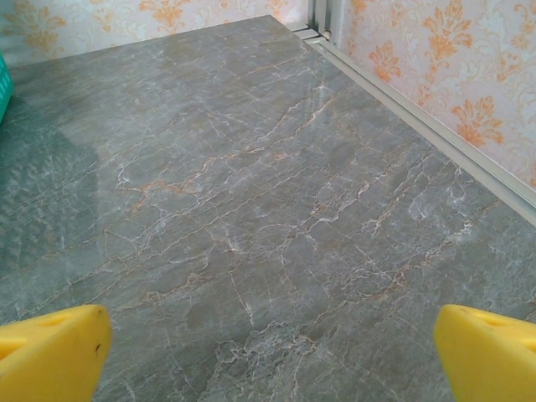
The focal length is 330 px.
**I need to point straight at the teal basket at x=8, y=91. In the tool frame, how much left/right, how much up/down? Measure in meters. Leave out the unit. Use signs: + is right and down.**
[-0.249, -0.029]

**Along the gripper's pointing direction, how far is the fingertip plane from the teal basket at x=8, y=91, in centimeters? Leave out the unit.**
25.1

